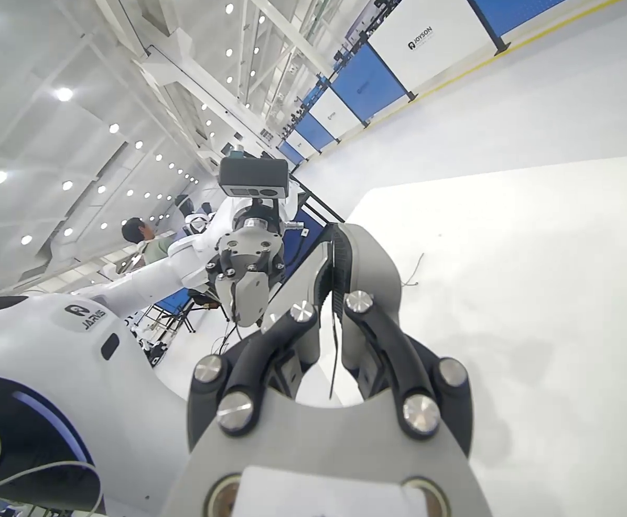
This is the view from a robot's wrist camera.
How far does the camera sit from pixel <330, 11>?
Answer:
around 4.00 metres
How far does the camera sit from pixel <501, 342>?
Answer:
around 0.34 metres
How far does the camera sit from pixel <330, 175>?
Answer:
around 4.32 metres
How far does the camera sit from pixel <474, 20>?
Answer:
around 2.22 metres
How far does the camera sit from pixel <138, 447>?
Answer:
around 0.39 metres
How far does the camera sit from pixel <492, 17>?
Answer:
around 2.11 metres
How far does the camera sit from pixel <586, 24>?
Answer:
around 1.48 metres
